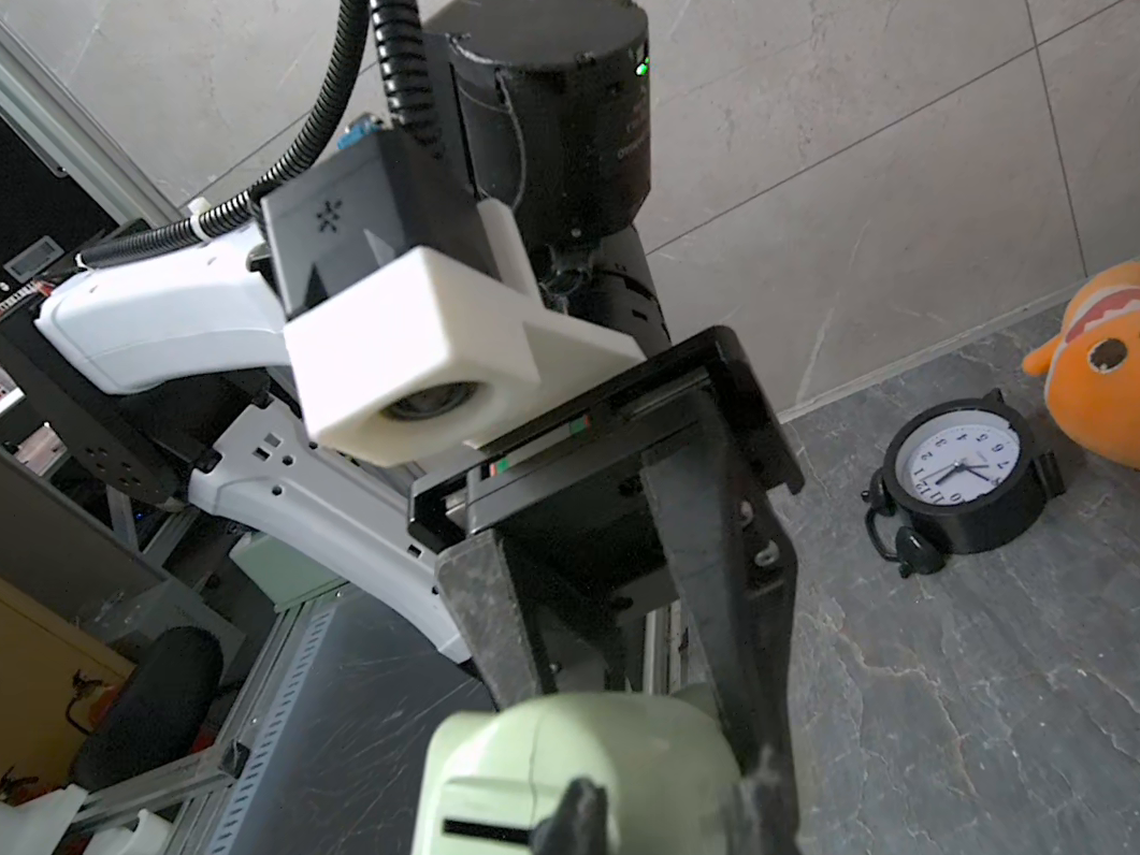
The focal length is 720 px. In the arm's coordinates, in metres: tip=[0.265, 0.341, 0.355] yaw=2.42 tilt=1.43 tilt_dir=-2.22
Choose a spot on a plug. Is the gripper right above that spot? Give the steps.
Plug: at (486, 826)
Where the gripper would land: below the picture
Error right in the picture ≈ -0.029 m
Error up in the picture ≈ 0.003 m
Picture right, in the arm's axes = (cos(yaw), sin(yaw)) = (cos(2.42), sin(2.42)) = (-0.751, 0.661)
Picture up, in the arm's axes = (-sin(yaw), cos(yaw)) = (-0.661, -0.751)
Move = error right · picture right + error up · picture up = -0.029 · (-0.751, 0.661) + 0.003 · (-0.661, -0.751) = (0.020, -0.021) m
New position = tip + move = (0.265, 0.341) + (0.020, -0.021) = (0.285, 0.320) m
Distance to move = √(0.020² + (-0.021)²) = 0.029 m
Lined up (within 0.02 m)? 0.029 ≥ 0.02, so no
